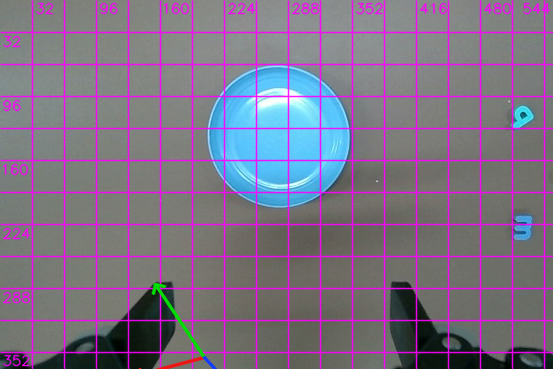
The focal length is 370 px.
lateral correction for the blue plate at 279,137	Left
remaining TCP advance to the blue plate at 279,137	36.8cm
